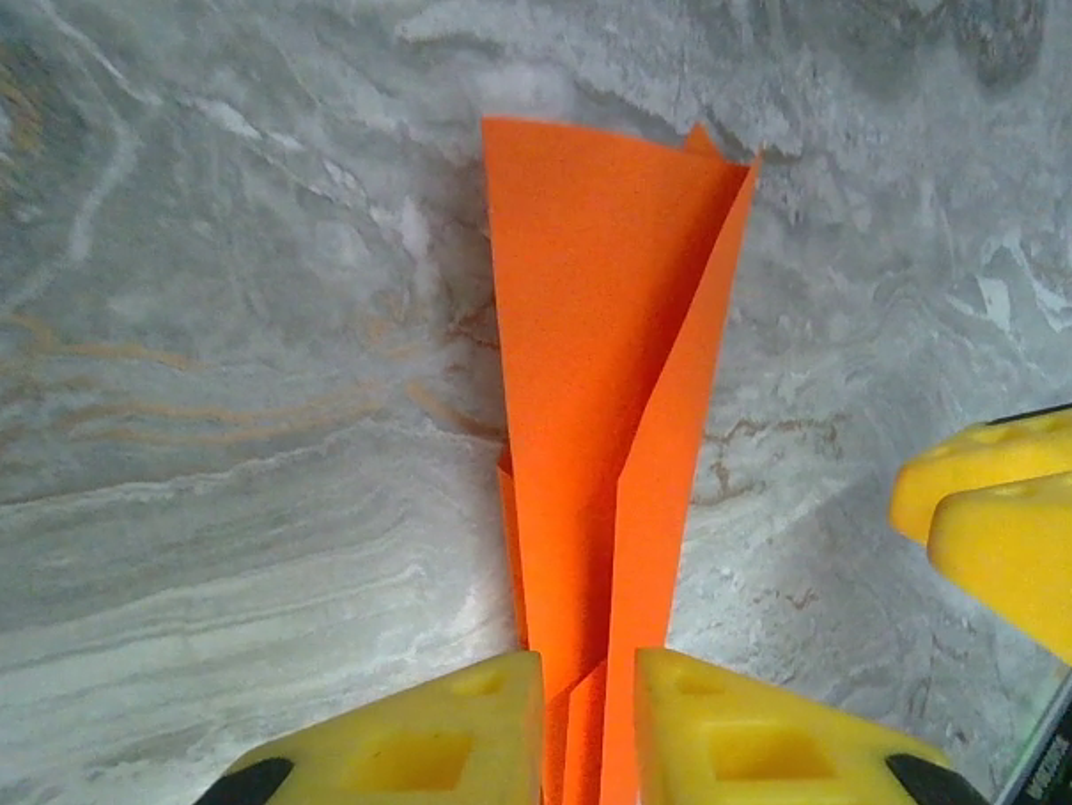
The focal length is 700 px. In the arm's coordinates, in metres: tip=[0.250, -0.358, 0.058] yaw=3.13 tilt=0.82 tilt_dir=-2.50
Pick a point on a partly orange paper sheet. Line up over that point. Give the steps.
Partly orange paper sheet: pixel (615, 229)
Spot straight below the gripper: (434, 625)
Offset right in the picture: about 0.037 m
Offset up in the picture: about 0.076 m
Picture right, in the arm's axes = (cos(yaw), sin(yaw)) = (cos(3.13), sin(3.13)) = (-1.000, 0.012)
Picture up, in the arm's axes = (-sin(yaw), cos(yaw)) = (-0.012, -1.000)
Move = offset right * picture right + offset up * picture up = 0.037 * (-1.000, 0.012) + 0.076 * (-0.012, -1.000) = (-0.038, -0.076) m
New position = tip + move = (0.250, -0.358) + (-0.038, -0.076) = (0.212, -0.434) m
Length of the move = sqrt((-0.038)^2 + (-0.076)^2) = 0.085 m
Lined up to begin with (within 0.02 m)? 0.085 >= 0.02, so no
